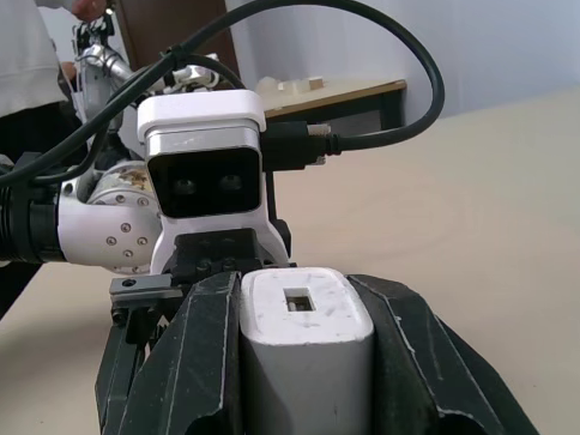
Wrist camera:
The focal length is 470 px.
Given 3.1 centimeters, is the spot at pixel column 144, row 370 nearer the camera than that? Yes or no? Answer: No
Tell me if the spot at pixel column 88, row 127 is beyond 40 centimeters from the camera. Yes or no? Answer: No
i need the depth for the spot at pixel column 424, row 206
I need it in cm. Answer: I'd estimate 41 centimeters.
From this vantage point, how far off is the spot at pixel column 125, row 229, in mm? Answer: Its depth is about 261 millimeters.
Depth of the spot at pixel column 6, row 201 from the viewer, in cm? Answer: Depth: 25 centimeters.
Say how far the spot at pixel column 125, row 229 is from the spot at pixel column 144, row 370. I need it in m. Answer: They're about 0.21 meters apart.
